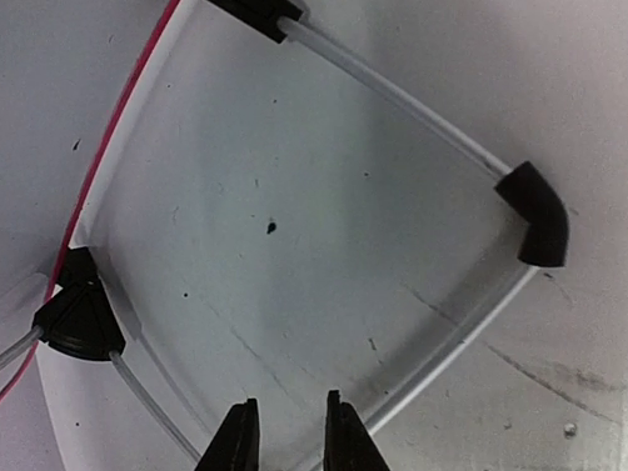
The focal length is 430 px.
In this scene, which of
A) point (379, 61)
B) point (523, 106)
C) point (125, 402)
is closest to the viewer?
point (523, 106)

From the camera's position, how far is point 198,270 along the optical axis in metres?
0.162

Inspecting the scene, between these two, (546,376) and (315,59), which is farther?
(315,59)

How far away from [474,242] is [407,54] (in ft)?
0.183

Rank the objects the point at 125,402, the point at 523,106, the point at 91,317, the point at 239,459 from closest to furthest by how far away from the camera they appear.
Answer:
1. the point at 239,459
2. the point at 523,106
3. the point at 91,317
4. the point at 125,402

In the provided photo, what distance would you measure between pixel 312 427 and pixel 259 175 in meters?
0.088

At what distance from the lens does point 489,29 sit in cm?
9.8

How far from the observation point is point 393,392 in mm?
120

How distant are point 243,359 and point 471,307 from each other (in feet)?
0.278

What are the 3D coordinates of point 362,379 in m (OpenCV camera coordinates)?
(0.015, 0.044, 0.125)

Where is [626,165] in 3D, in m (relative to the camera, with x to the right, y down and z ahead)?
(0.075, -0.015, 0.083)

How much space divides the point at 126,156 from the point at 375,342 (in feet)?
0.468

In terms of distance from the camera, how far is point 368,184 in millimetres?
121

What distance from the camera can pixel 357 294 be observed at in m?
0.125

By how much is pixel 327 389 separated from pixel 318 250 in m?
0.045

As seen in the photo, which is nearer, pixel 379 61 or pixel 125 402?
pixel 379 61

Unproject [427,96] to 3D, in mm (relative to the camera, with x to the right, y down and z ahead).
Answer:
(31, -38, 110)

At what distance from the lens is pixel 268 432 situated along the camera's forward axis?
0.147 metres

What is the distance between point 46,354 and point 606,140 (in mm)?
341

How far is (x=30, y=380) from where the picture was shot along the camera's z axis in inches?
11.01

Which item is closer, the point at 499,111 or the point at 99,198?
the point at 499,111

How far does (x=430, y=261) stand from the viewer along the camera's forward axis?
0.112 metres

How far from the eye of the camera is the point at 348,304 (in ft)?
0.416
